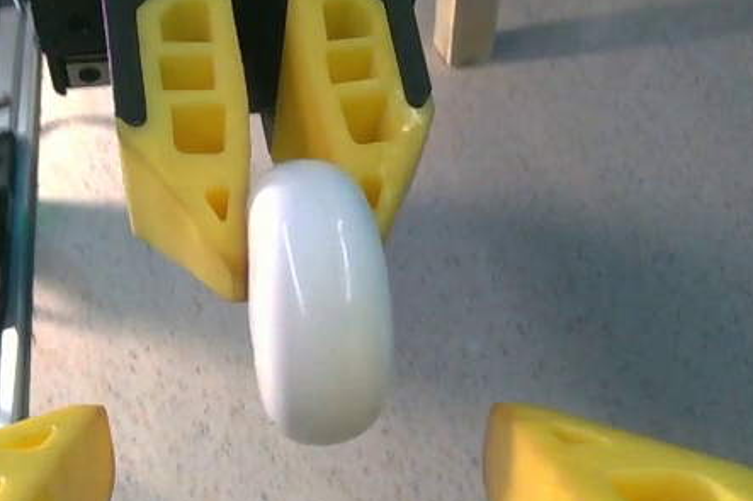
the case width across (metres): 0.022
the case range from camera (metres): 0.099
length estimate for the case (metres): 0.046
